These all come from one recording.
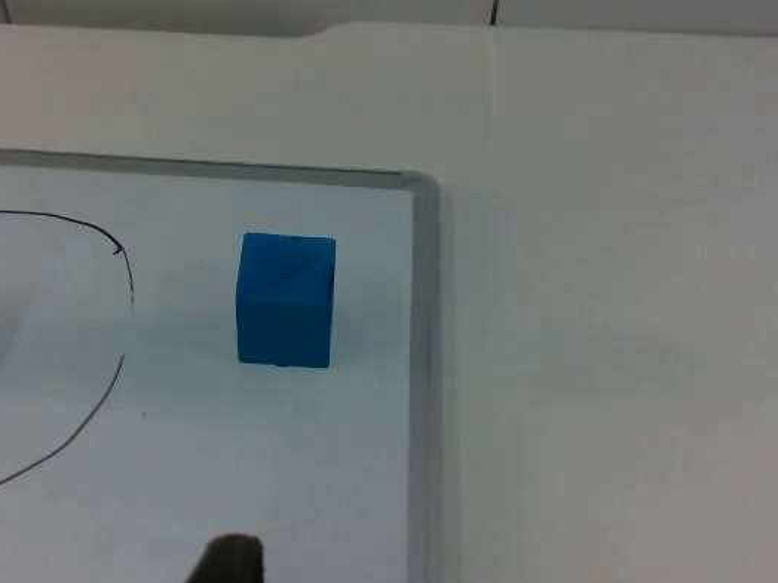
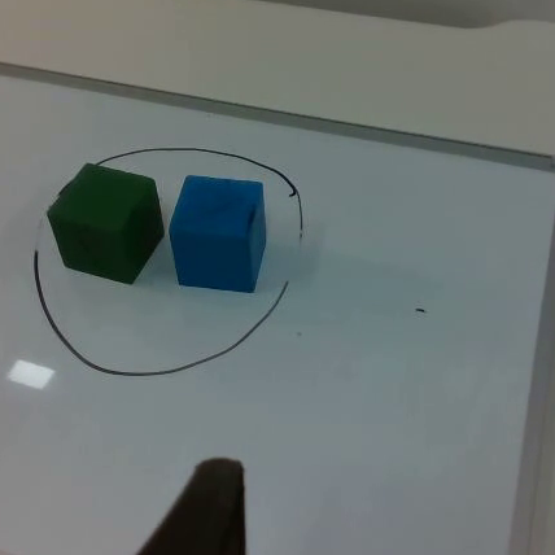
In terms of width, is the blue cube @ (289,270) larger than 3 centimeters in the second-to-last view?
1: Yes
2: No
1
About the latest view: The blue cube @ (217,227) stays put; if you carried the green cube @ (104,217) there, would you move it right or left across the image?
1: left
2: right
2
